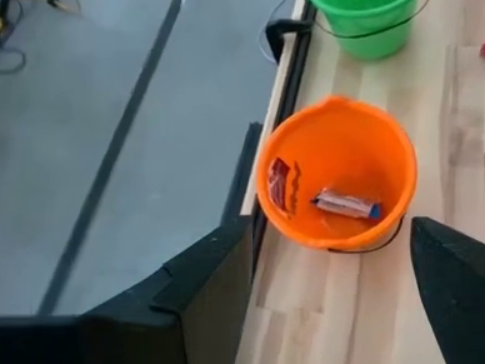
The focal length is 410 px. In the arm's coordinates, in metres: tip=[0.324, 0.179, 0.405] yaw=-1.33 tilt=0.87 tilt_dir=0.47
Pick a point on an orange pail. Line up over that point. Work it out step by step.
Orange pail: pixel (338, 148)
Going straight down, the gripper lands at: (401, 342)
Gap right in the image ≈ -0.049 m
Gap up in the image ≈ 0.222 m
Image right, in the arm's axes = (cos(yaw), sin(yaw)) = (cos(-1.33), sin(-1.33)) = (0.238, -0.971)
Image up, in the arm's axes = (-sin(yaw), cos(yaw)) = (0.971, 0.238)
Move = gap right * image right + gap up * image up = -0.049 * (0.238, -0.971) + 0.222 * (0.971, 0.238) = (0.204, 0.100) m
New position = tip + move = (0.324, 0.179) + (0.204, 0.100) = (0.528, 0.279) m
Length of the move = sqrt(0.204^2 + 0.100^2) = 0.227 m
Lined up already (within 0.02 m)? 0.227 >= 0.02, so no
